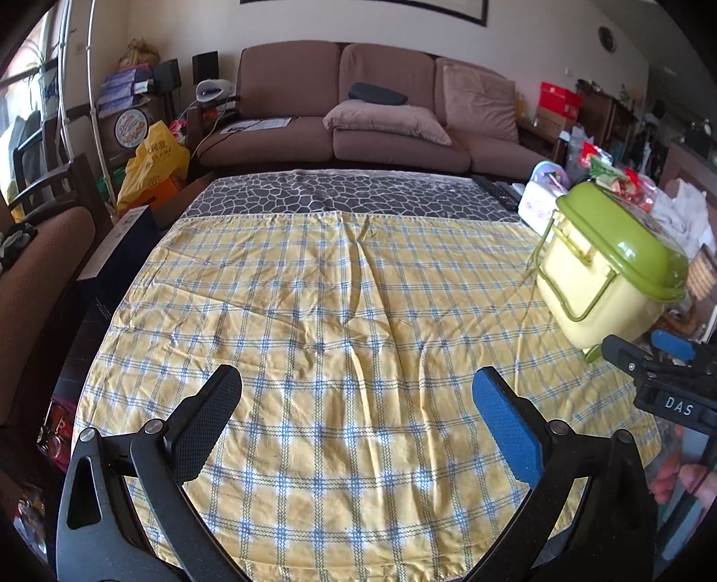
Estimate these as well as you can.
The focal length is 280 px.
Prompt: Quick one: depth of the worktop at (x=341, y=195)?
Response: about 54.6 centimeters

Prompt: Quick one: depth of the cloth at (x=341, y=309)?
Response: about 31.9 centimeters

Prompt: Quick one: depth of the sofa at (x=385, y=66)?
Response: about 125.0 centimeters

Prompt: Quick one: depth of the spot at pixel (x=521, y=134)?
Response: about 138.8 centimeters

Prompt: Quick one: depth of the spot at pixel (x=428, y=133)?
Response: about 96.6 centimeters

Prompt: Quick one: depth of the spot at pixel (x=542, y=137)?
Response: about 123.4 centimeters

